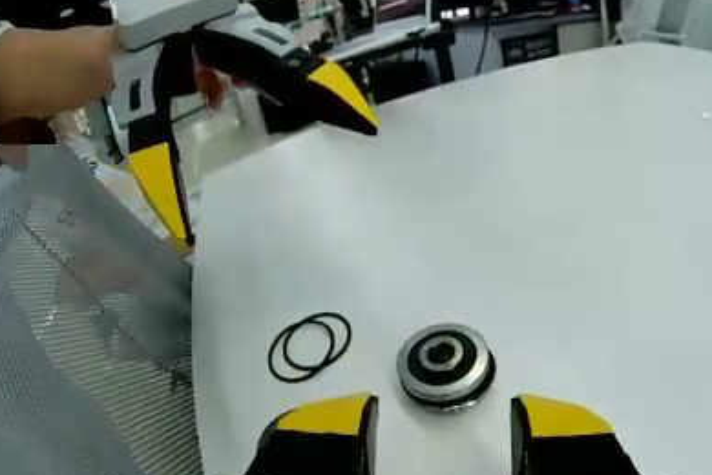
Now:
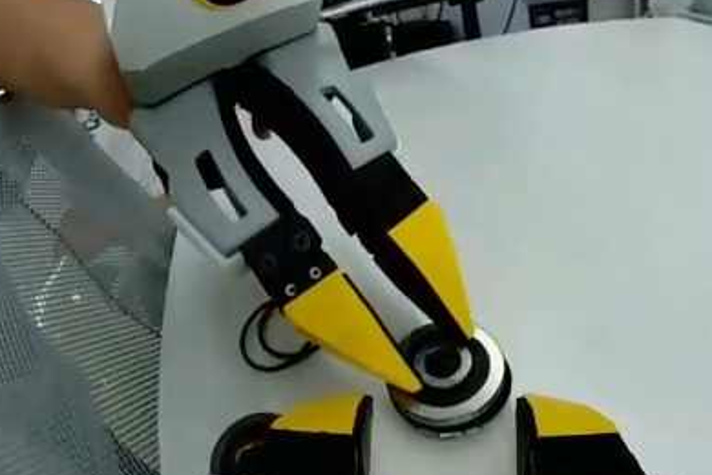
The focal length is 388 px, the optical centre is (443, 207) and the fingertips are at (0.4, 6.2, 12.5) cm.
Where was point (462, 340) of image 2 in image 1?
[454, 335]
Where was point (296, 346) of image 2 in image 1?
[317, 359]
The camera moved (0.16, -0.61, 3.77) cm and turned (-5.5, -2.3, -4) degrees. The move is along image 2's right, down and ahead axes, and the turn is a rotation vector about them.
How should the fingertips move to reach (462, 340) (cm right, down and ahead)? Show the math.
In image 1: (454, 335)
Lens distortion: small
Without the rotation = (454, 335) rotated by (5.5, 2.3, 4) degrees = (462, 296)
Disparity in y = 296 - 340 = -44 px
Pixels from centre = 296 - 207 = 89 px
Depth = (focal length * move down - pixels from centre * move ahead) / disparity = (388 * (-0.61) - 89 * 3.77) / (-44) = (-236.68 - 335.53) / (-44) = -572.21 / (-44) = 13.0 cm
Right of the camera ≈ 0.7 cm
Down from the camera ≈ 4.7 cm
Offset = (right, down, depth) - fingertips = (0.7, 4.7, 13.0) - (0.4, 6.2, 12.5) = (0.3, -1.5, 0.5) cm
Would closing now pinch that exact spot? maybe
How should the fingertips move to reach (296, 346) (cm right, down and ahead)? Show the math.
In image 1: (317, 359)
Lens distortion: noticeable, but triangulation still works here
Without the rotation = (317, 359) rotated by (5.5, 2.3, 4) degrees = (329, 308)
Disparity in y = 308 - 346 = -38 px
Pixels from centre = 308 - 207 = 101 px
Depth = (focal length * move down - pixels from centre * move ahead) / disparity = (388 * (-0.61) - 101 * 3.77) / (-38) = (-236.68 - 380.77) / (-38) = -617.45 / (-38) = 16.2 cm
Right of the camera ≈ -6.8 cm
Down from the camera ≈ 6.5 cm
Offset = (right, down, depth) - fingertips = (-6.8, 6.5, 16.2) - (0.4, 6.2, 12.5) = (-7.2, 0.3, 3.7) cm
Would closing now pinch that exact spot? no
